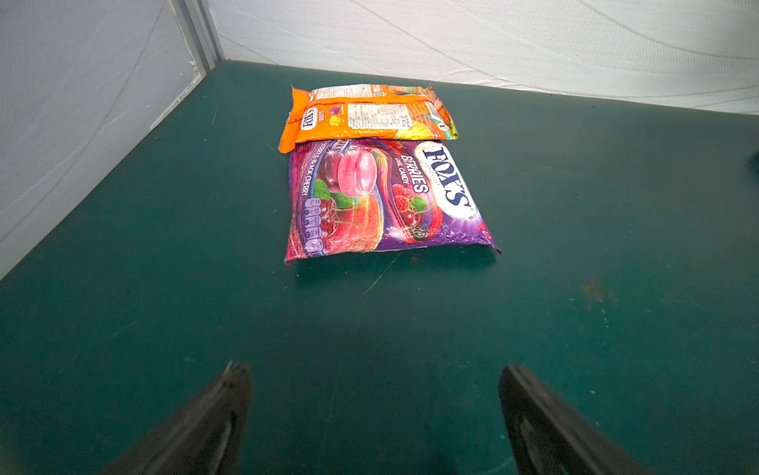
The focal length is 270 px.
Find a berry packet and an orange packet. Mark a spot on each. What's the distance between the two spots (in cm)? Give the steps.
Berry packet: at (381, 197), depth ~ 19.5 cm
Orange packet: at (369, 113), depth ~ 26.0 cm
Gap in the image plane ~ 8.5 cm
Depth gap = 26.0 - 19.5 = 6.5 cm
Straight-line distance = sqrt(gap in the image plane**2 + depth gap**2) = sqrt(8.5**2 + 6.5**2) = 10.7 cm
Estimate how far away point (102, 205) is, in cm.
21.7
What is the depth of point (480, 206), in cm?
23.3
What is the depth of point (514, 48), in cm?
33.8
